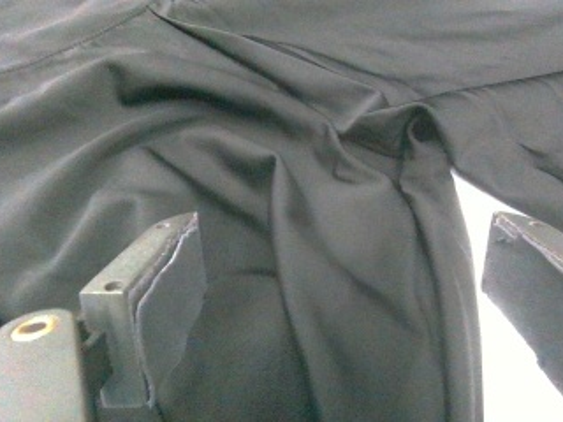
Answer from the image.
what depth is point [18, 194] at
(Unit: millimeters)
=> Approximately 169 mm
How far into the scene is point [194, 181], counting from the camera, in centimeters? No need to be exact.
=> Approximately 17 cm
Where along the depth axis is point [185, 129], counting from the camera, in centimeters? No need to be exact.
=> Approximately 19 cm
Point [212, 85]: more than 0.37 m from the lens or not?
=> No
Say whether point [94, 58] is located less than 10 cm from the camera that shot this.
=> No
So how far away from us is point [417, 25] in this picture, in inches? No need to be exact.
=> Approximately 9 in
